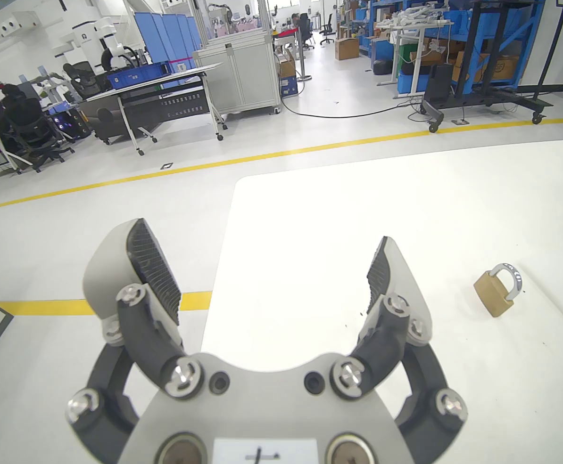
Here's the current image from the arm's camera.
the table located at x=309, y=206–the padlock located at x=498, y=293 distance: 0.29 m
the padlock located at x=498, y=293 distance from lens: 0.25 m
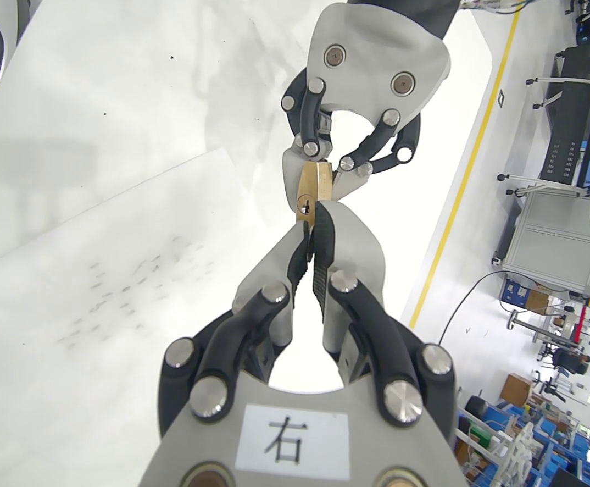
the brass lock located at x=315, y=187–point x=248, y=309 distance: 0.09 m
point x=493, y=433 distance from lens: 2.77 m
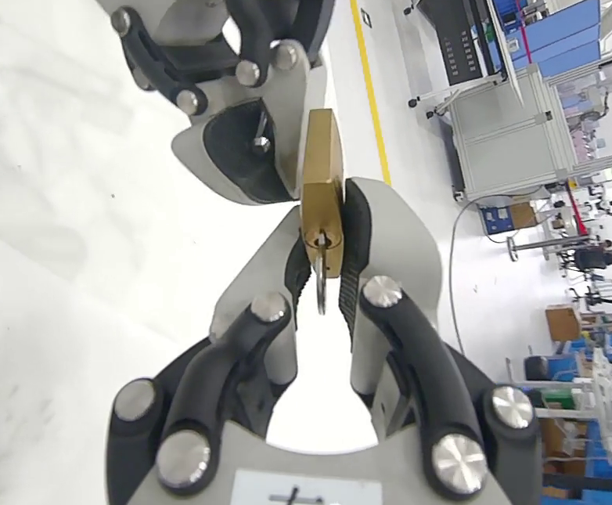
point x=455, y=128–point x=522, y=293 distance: 2.31 m
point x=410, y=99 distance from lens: 2.78 m
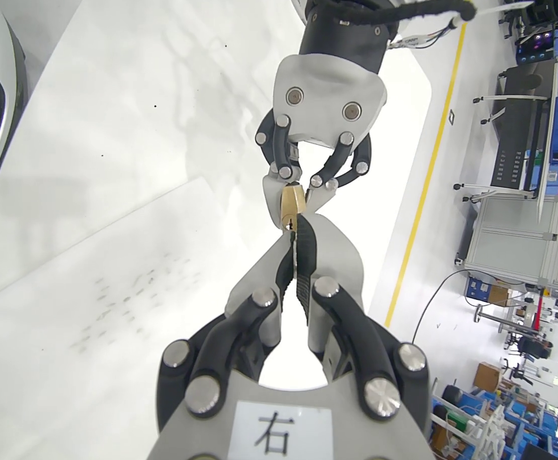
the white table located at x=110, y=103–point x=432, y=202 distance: 2.55 m
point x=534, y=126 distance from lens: 2.18 m
